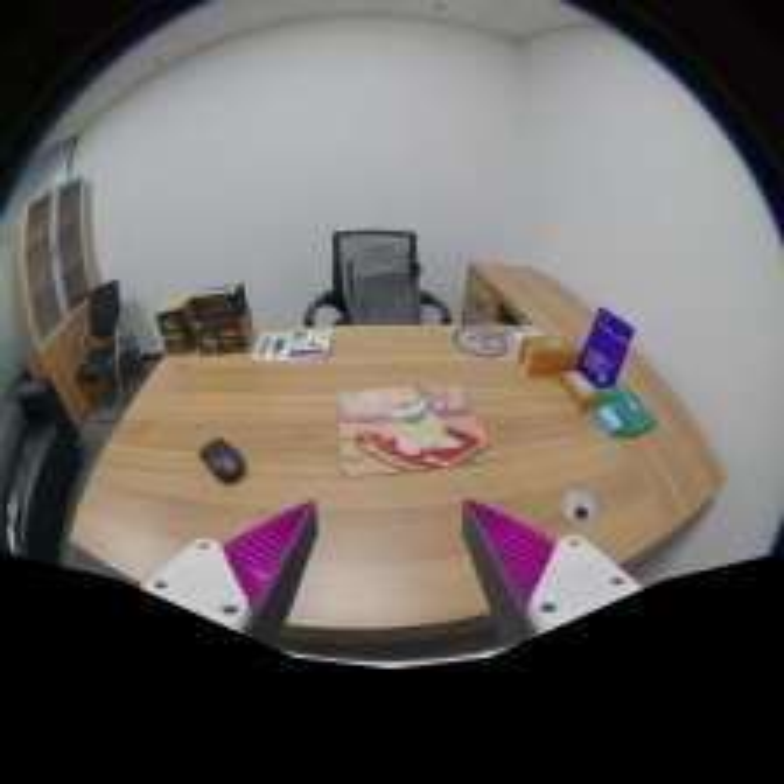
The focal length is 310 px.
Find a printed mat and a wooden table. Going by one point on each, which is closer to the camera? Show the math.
Printed mat: at (411, 432), depth ≈ 54.3 cm
Wooden table: at (334, 526), depth ≈ 39.7 cm
Depths: 39.7 < 54.3
Closer: wooden table
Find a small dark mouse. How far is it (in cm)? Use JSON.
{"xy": [222, 460], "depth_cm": 43.2}
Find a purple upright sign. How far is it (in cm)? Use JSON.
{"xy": [610, 344], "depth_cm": 62.1}
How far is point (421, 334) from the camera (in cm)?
82.8
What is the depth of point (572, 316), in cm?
103.4
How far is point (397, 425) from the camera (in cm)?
55.6
